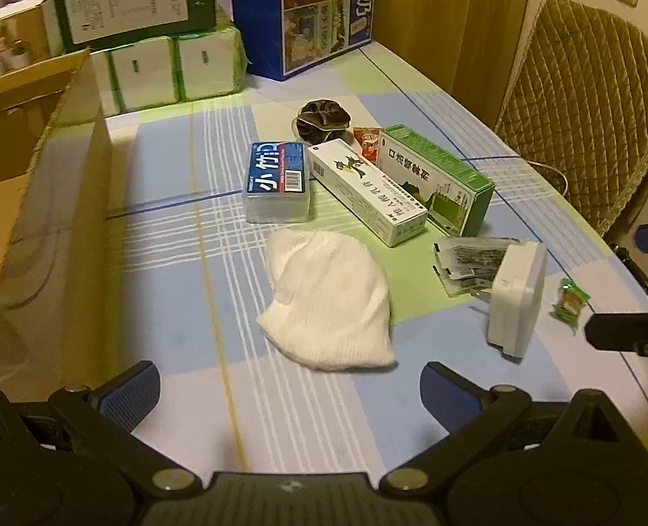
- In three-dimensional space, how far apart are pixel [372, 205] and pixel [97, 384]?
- Roughly 0.247 metres
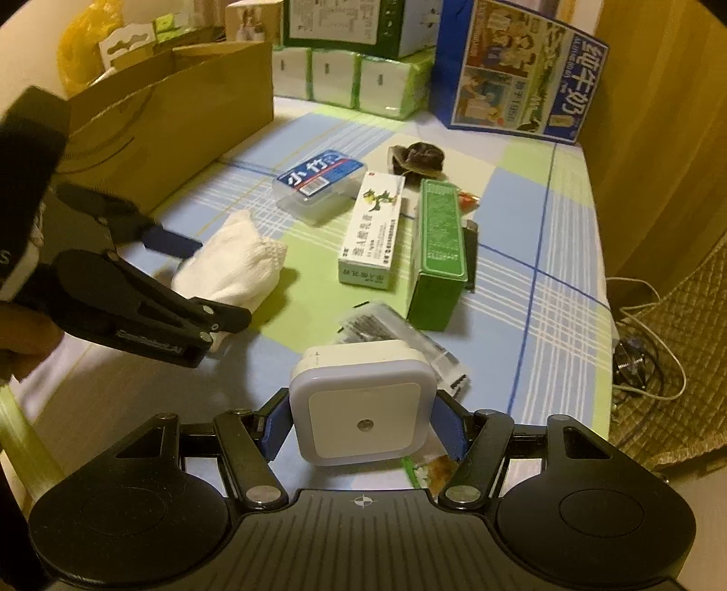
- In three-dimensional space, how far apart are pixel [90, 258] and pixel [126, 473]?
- Roughly 0.127 metres
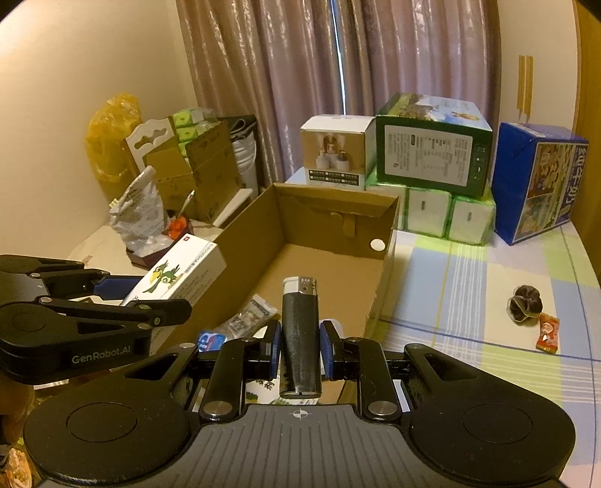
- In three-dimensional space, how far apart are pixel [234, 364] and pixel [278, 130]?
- Roughly 1.749 metres
